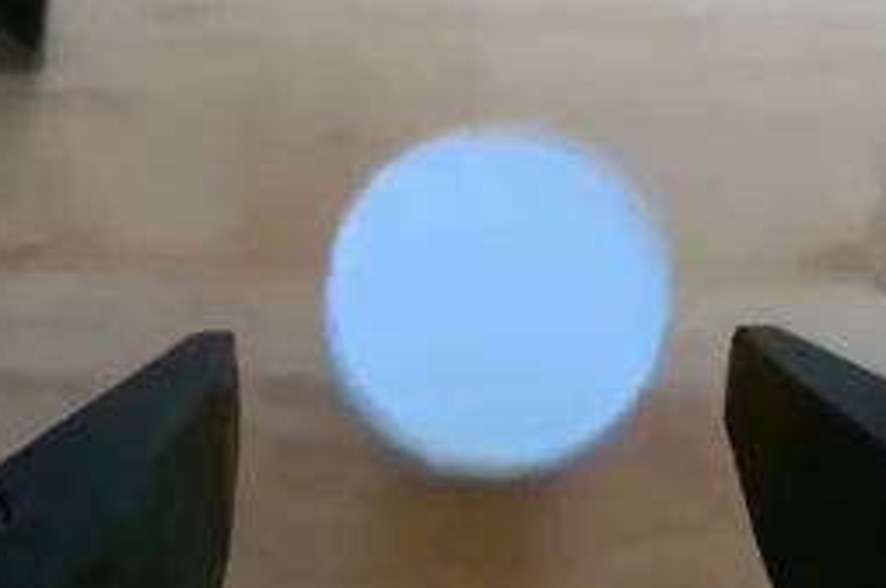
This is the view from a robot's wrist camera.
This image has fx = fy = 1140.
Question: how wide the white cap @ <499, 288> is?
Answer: 1.0 inches

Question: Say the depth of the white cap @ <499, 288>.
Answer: 3.4 inches

